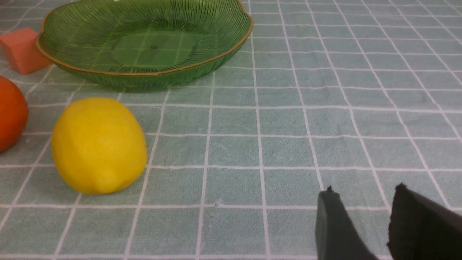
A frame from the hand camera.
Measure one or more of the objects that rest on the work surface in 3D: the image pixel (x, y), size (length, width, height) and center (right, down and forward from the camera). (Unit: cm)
1. yellow lemon: [98, 146]; [6.4, 5.9, 5.9]; [-9.7, 1.8, 25.4] cm

